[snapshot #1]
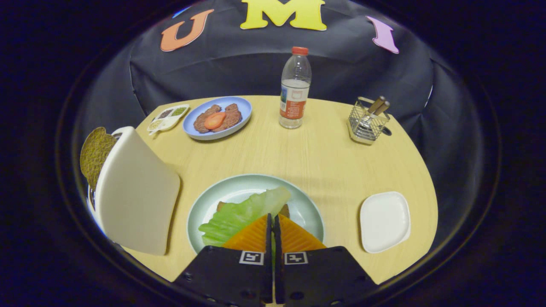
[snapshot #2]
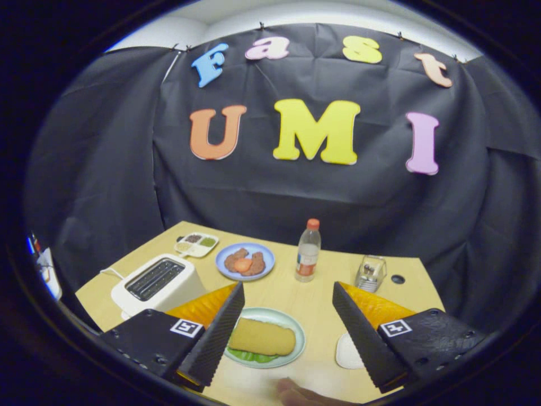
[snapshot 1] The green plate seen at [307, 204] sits 20 cm from the camera.
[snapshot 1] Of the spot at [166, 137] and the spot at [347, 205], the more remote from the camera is the spot at [166, 137].
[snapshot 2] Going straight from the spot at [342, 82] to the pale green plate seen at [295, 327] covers 100 cm.
